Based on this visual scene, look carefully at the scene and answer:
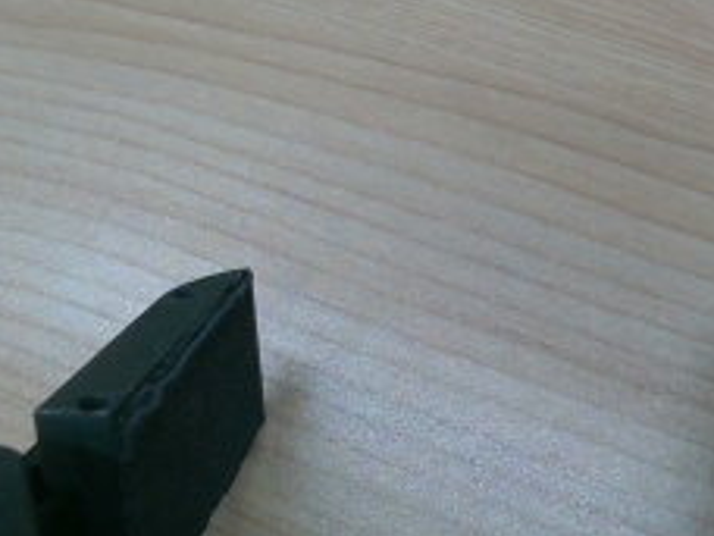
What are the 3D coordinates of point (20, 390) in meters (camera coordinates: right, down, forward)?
(-0.052, 0.019, 0.114)

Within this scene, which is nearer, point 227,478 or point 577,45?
point 227,478

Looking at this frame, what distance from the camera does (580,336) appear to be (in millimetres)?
106

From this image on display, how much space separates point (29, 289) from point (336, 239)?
0.052m

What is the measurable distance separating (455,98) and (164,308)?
0.076 metres

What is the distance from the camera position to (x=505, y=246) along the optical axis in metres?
0.115

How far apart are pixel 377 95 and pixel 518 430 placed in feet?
0.231

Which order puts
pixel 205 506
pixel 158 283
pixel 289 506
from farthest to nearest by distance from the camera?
pixel 158 283
pixel 289 506
pixel 205 506

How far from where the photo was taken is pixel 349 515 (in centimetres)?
9.9

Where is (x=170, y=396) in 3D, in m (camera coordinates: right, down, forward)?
(-0.017, 0.012, 0.067)

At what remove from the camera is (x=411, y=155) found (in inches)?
4.98

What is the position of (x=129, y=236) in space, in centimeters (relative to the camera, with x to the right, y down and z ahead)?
(-3.9, -0.6, 12.6)

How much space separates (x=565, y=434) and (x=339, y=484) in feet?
0.112

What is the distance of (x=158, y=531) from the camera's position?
0.066m

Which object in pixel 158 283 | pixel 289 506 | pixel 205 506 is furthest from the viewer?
pixel 158 283

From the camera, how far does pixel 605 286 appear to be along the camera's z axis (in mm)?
109

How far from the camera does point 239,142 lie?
13.3cm

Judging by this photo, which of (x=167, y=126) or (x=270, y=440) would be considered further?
(x=167, y=126)

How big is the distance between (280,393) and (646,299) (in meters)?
0.061

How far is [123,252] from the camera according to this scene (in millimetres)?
124

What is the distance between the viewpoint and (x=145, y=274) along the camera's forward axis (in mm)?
122

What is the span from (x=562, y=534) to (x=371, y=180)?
0.068 meters
